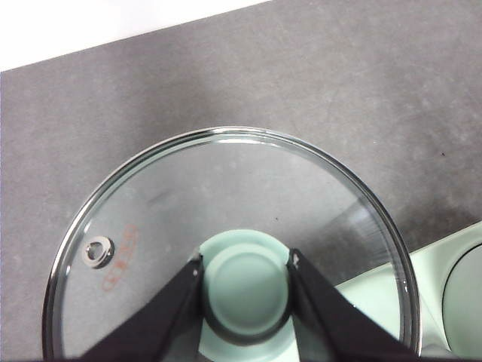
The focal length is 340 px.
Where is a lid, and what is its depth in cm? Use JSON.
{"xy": [261, 184], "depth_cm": 37.1}
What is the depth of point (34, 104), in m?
0.404
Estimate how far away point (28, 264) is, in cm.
34.5
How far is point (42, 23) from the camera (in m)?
0.408
